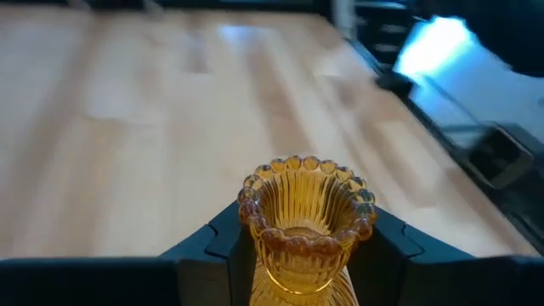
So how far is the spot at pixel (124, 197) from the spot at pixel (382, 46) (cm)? Approximately 61.8 centimeters
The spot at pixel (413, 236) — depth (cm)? Approximately 6.7 centimeters
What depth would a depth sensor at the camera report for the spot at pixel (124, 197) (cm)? Approximately 21.7 centimeters
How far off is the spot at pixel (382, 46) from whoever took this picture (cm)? Approximately 62.5 centimeters
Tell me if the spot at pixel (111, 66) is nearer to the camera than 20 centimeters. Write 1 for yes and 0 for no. 0
